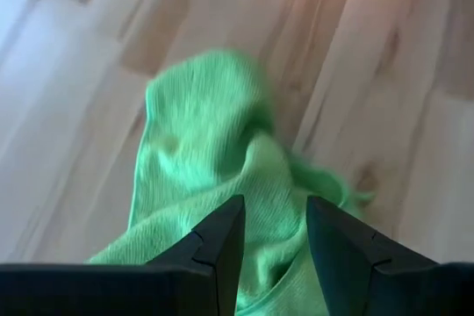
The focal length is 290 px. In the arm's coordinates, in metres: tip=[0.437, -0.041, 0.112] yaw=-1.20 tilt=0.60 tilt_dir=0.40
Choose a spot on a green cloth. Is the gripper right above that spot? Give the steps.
Green cloth: pixel (212, 157)
Going straight down, the gripper lands at: (272, 219)
Offset right in the image ≈ -0.039 m
Offset up in the image ≈ 0.042 m
Image right, in the arm's axes = (cos(yaw), sin(yaw)) = (cos(-1.20), sin(-1.20)) = (0.362, -0.932)
Image up, in the arm's axes = (-sin(yaw), cos(yaw)) = (0.932, 0.362)
Move = offset right × image right + offset up × image up = -0.039 × (0.362, -0.932) + 0.042 × (0.932, 0.362) = (0.025, 0.052) m
Goal = tip + move = (0.437, -0.041) + (0.025, 0.052) = (0.462, 0.011) m
Length of the move = √(0.025² + 0.052²) = 0.058 m
Lined up (within 0.02 m)? 0.058 ≥ 0.02, so no
